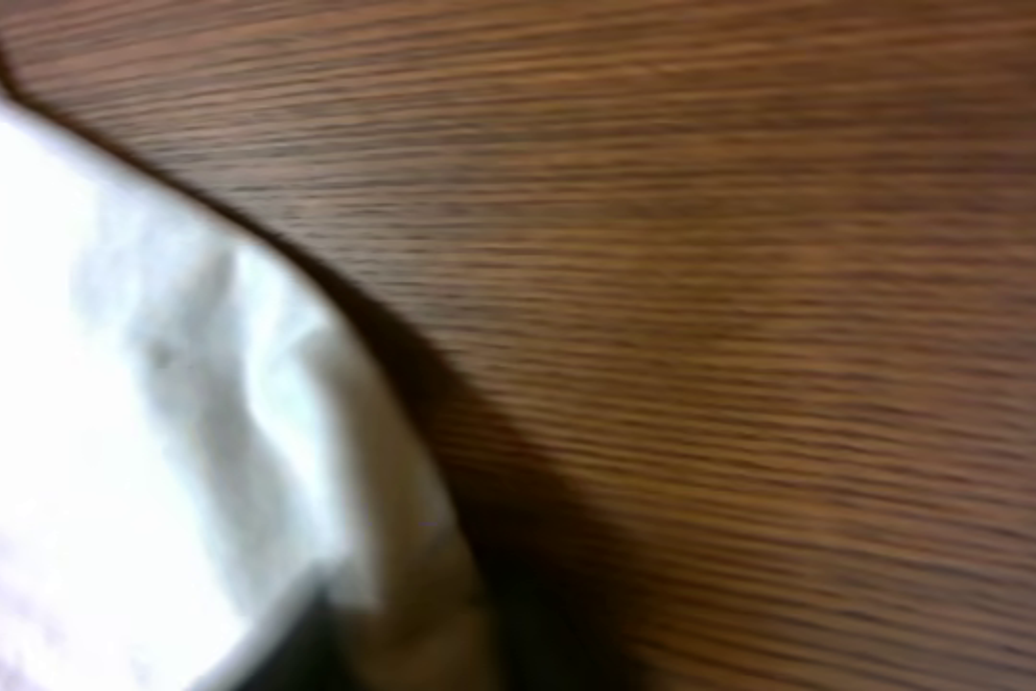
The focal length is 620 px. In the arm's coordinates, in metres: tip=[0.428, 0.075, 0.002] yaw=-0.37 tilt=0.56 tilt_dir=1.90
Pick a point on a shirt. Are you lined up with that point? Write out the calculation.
Shirt: at (52, 384)
Going straight down, the gripper lands at: (430, 571)
Offset right in the image ≈ -0.090 m
Offset up in the image ≈ 0.024 m
Image right, in the arm's axes = (cos(yaw), sin(yaw)) = (cos(-0.37), sin(-0.37)) = (0.932, -0.362)
Image up, in the arm's axes = (-sin(yaw), cos(yaw)) = (0.362, 0.932)
Move = offset right × image right + offset up × image up = -0.090 × (0.932, -0.362) + 0.024 × (0.362, 0.932) = (-0.075, 0.055) m
New position = tip + move = (0.428, 0.075) + (-0.075, 0.055) = (0.353, 0.130) m
Length of the move = √((-0.075)² + 0.055²) = 0.093 m
Lined up (within 0.02 m)? 0.093 ≥ 0.02, so no
